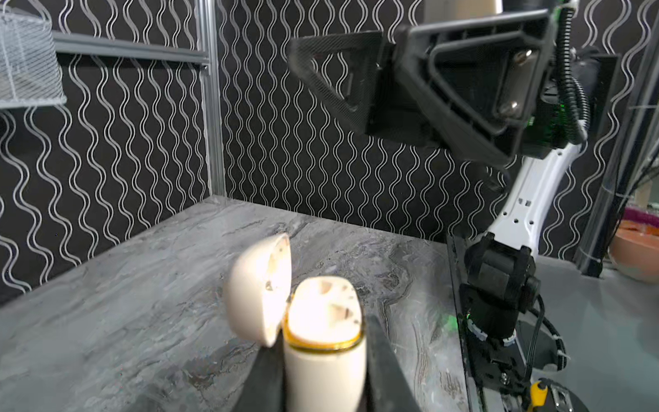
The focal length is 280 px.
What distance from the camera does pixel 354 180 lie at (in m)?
0.792

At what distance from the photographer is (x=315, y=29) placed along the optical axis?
0.675m

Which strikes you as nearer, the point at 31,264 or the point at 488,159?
the point at 488,159

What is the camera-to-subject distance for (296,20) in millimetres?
684

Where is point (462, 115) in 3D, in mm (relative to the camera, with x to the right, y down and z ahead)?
(65, -42, 134)

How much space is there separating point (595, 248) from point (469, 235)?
247 millimetres

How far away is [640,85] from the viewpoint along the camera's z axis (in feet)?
1.671

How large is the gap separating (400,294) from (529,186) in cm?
28.2

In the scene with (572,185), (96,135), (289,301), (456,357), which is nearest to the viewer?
(289,301)

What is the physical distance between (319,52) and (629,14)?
703 mm

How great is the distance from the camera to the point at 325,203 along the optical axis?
852 millimetres

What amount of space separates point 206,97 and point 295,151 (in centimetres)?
32.3

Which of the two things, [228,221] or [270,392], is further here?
[228,221]

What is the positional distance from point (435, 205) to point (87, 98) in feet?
2.702

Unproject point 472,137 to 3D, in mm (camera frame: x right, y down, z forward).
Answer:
(67, -31, 129)

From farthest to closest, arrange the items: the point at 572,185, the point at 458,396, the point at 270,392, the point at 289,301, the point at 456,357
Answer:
1. the point at 572,185
2. the point at 456,357
3. the point at 458,396
4. the point at 289,301
5. the point at 270,392

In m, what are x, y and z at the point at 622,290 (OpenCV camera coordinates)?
(0.601, 0.158, 0.595)

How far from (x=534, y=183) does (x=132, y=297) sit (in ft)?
2.220

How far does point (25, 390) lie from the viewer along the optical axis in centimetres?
36.8

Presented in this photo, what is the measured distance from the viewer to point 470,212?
0.717 m

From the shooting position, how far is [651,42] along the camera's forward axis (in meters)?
0.485

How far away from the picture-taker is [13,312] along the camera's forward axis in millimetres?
466

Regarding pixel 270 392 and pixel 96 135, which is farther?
pixel 96 135
